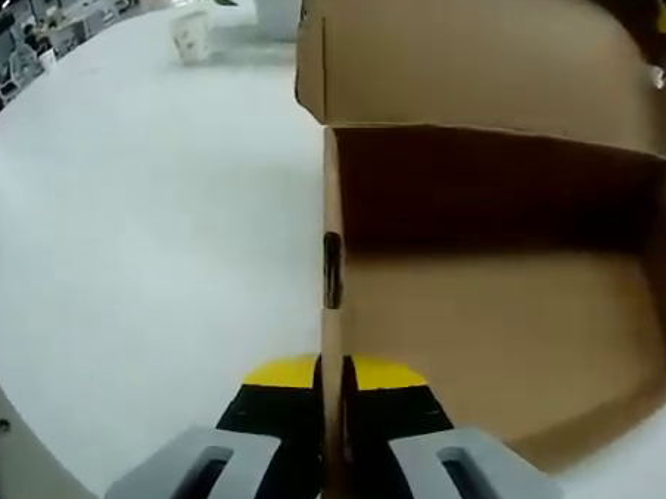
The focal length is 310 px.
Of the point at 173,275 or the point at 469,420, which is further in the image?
the point at 173,275

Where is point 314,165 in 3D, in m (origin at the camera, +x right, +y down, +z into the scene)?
(-0.015, -0.070, 0.255)

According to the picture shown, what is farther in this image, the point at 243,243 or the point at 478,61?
the point at 243,243

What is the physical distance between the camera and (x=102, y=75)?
0.47 m

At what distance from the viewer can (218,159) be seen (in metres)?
0.27

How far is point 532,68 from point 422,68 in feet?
0.24

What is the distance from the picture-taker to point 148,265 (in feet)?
0.67

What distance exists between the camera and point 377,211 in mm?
182

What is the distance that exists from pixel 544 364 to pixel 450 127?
5.84 inches

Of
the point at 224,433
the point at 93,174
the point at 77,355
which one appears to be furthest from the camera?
the point at 93,174

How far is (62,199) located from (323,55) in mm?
326

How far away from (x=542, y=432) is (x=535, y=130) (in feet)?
0.56

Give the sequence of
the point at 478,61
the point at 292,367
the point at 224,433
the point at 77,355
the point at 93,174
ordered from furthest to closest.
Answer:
the point at 93,174 > the point at 77,355 > the point at 478,61 > the point at 292,367 > the point at 224,433

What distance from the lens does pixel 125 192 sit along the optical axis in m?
0.25

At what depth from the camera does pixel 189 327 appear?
0.18 meters

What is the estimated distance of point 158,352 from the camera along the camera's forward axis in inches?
6.63

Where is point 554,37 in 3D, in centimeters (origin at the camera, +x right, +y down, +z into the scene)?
(14.7, -13.3, 12.9)

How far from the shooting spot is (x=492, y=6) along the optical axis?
0.421 ft

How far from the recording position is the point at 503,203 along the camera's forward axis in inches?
7.03

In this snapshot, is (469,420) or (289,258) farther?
(289,258)

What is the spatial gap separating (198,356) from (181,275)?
0.06m

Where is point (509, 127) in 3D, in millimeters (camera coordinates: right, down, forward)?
(94, -62, 137)

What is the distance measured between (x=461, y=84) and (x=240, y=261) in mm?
174
